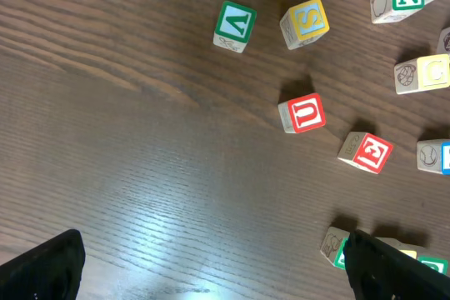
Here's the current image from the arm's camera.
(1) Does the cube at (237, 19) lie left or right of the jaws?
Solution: right
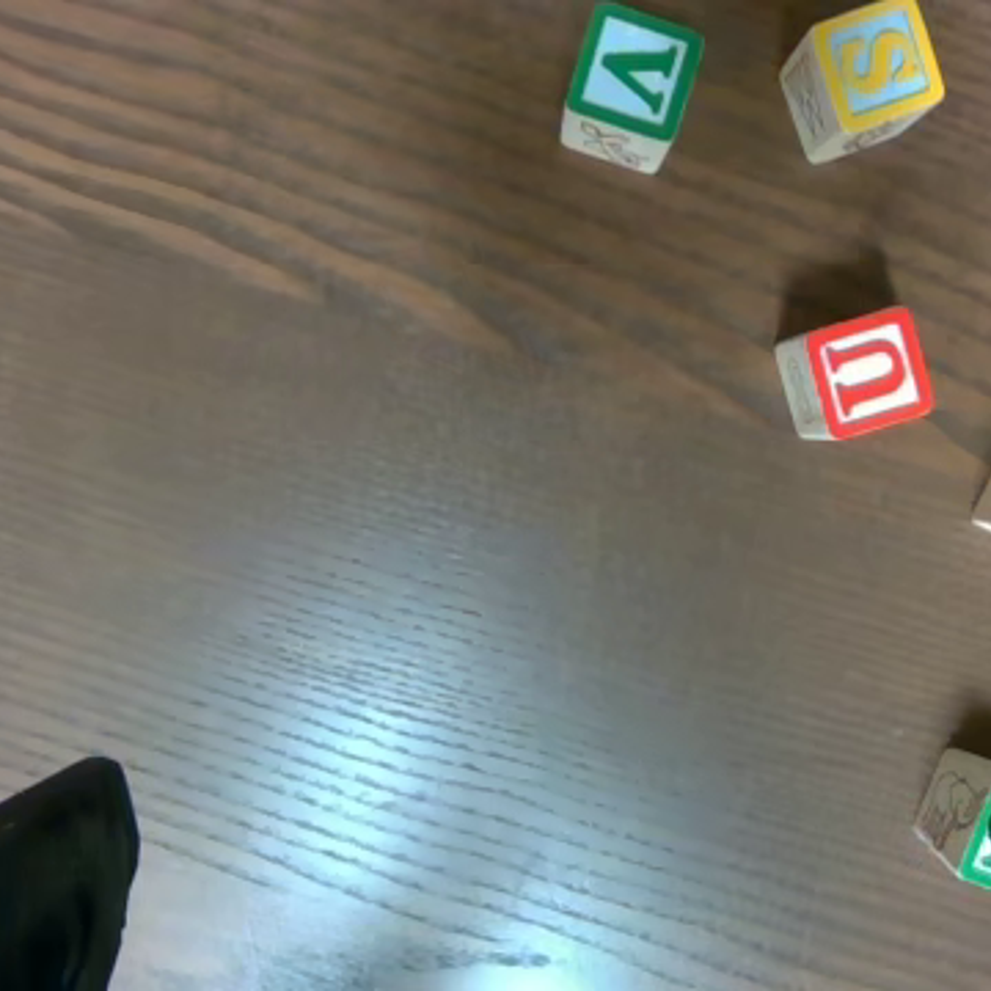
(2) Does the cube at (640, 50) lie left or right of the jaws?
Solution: right
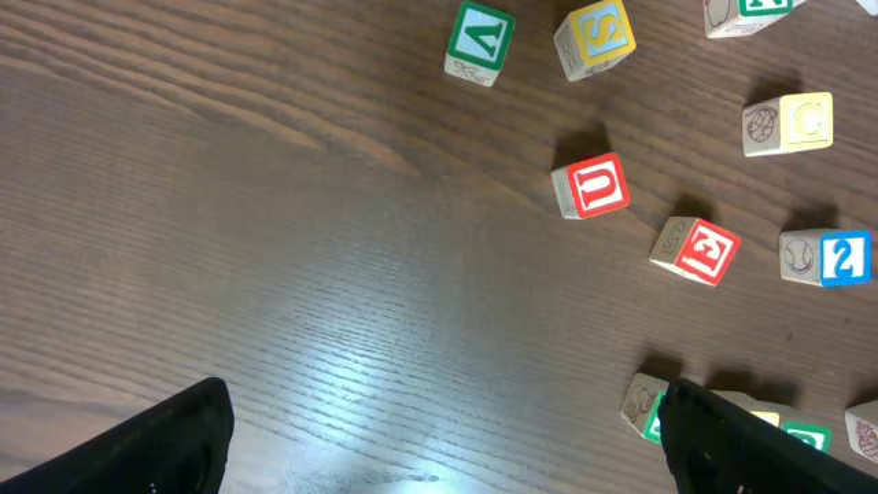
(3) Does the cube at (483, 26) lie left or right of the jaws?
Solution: right
